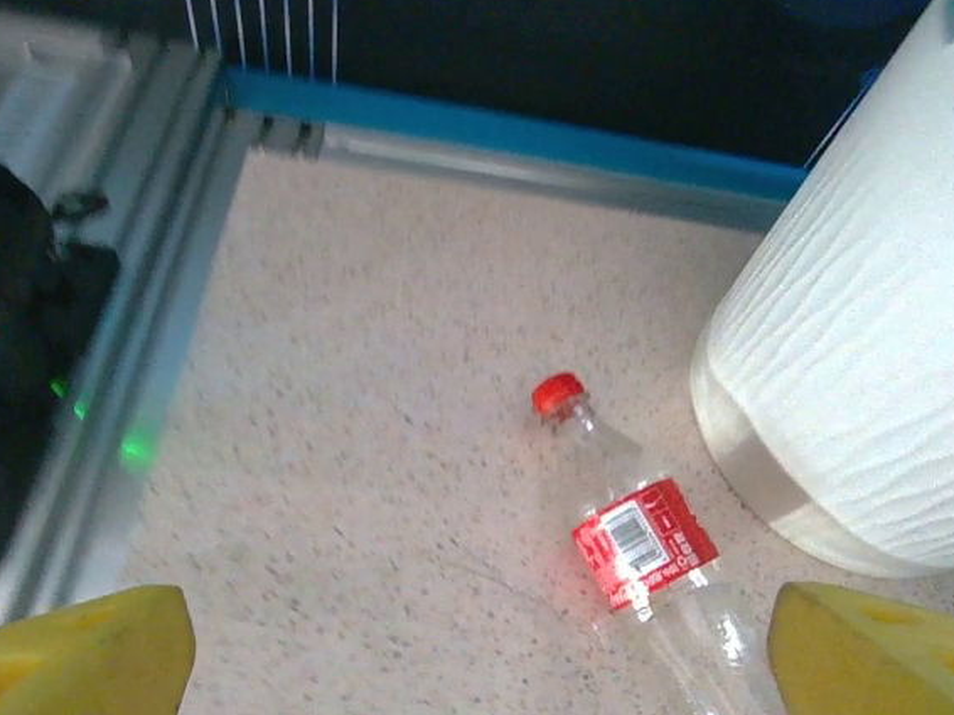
Suppose the red label at pixel (643, 543) gets bumped leftward in the photo. Does that move it toward the centre?
yes
In a horizontally mirrored copy of this shot, the red label at pixel (643, 543) sits on which side of the metal frame rail at pixel (149, 231), right or left?
left
If the wrist turned the camera away from the metal frame rail at pixel (149, 231), would it be turning right or left?
right
